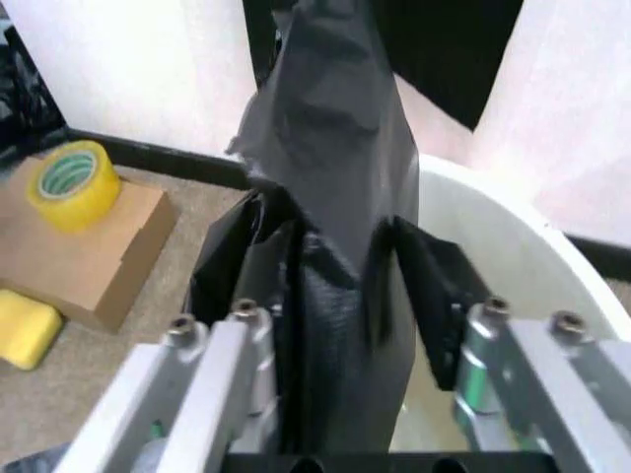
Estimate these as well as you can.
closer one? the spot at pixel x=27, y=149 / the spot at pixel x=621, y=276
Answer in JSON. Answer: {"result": "spot at pixel x=621, y=276"}
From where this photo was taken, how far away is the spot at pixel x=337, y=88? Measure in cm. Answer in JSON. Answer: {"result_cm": 12.3}
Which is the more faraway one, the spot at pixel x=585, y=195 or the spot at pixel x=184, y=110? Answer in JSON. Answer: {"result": "spot at pixel x=184, y=110"}
